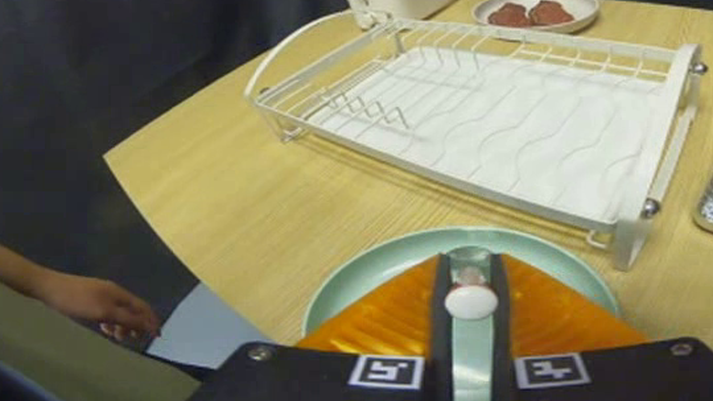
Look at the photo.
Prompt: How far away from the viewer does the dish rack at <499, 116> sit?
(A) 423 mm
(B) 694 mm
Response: A

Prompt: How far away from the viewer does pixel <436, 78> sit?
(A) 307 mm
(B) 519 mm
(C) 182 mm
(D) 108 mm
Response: B

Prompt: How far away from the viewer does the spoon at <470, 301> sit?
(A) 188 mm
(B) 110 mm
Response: B

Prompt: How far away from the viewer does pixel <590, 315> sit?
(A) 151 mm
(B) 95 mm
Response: B

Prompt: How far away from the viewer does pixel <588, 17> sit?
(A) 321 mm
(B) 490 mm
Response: B

